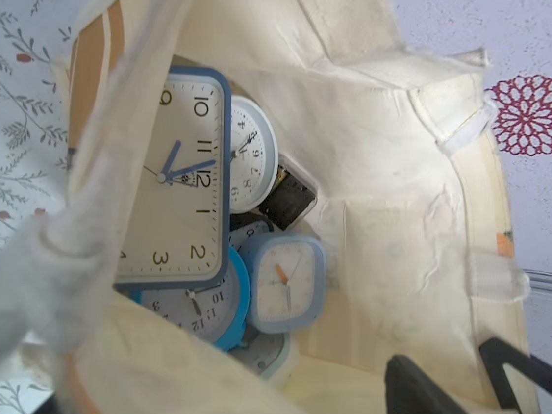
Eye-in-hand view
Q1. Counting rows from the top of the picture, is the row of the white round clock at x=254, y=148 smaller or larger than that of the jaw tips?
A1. Smaller.

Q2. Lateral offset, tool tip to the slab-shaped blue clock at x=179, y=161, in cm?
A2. 4.6 cm to the left.

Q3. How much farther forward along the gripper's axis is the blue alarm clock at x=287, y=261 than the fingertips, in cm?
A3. About 17.5 cm.

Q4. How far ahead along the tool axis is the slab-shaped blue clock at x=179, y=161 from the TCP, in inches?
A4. About 5.1 in.

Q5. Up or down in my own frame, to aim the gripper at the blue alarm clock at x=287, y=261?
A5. Down.

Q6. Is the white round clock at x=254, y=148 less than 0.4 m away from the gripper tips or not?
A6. Yep.

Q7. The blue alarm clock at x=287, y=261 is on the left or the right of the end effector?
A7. Right.

